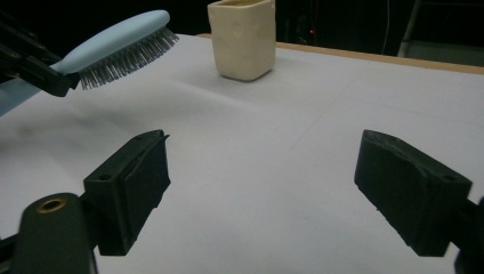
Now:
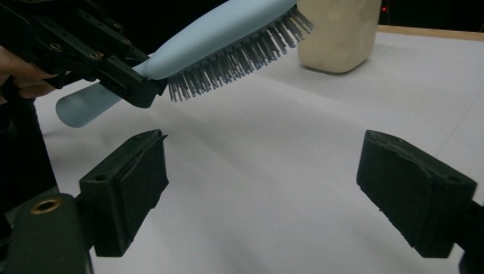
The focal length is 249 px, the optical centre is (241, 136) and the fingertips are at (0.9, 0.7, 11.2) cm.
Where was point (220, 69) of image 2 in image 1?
[119, 65]
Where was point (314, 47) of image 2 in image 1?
[226, 59]
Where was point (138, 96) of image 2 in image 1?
[55, 86]
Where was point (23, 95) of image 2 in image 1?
out of view
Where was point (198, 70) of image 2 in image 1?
[102, 66]
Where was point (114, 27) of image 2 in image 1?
[29, 35]
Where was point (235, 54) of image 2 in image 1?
[128, 55]
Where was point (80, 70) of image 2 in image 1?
[2, 65]
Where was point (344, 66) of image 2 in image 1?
[250, 75]
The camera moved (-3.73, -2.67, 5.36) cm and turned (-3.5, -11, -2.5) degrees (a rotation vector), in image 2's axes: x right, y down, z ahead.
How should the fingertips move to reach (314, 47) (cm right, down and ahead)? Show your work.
Match in image 1: (226, 59)
Lens distortion: small
Without the rotation = (226, 59) rotated by (3.5, 11, 2.5) degrees = (278, 42)
Parallax in x = 278 − 314 = -36 px
Pixels from centre = 278 − 241 = 37 px
Depth = (focal length × move right − pixels from centre × move ahead) / parallax = (249 × (-3.73) − 37 × 5.36) / (-36) = (-928.77 − 198.32) / (-36) = -1127.09 / (-36) = 31.3 cm
Right of the camera ≈ 9.3 cm
Down from the camera ≈ -11.4 cm
From the fingertips = (right, down, depth) − fingertips = (9.3, -11.4, 31.3) − (0.9, 0.7, 11.2) = (8.4, -12.1, 20.1) cm
Is that point where the fingertips would close? no
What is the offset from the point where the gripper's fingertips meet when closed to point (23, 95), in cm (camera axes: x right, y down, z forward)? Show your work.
Match in image 1: out of view, so can't triangulate
Depth ≈ 19.0 cm
Right of the camera ≈ -16.8 cm
Down from the camera ≈ -3.2 cm
From the fingertips = (right, down, depth) − fingertips = (-16.8, -3.2, 19.0) − (0.9, 0.7, 11.2) = (-17.7, -3.9, 7.8) cm
Is that point where the fingertips would close? no
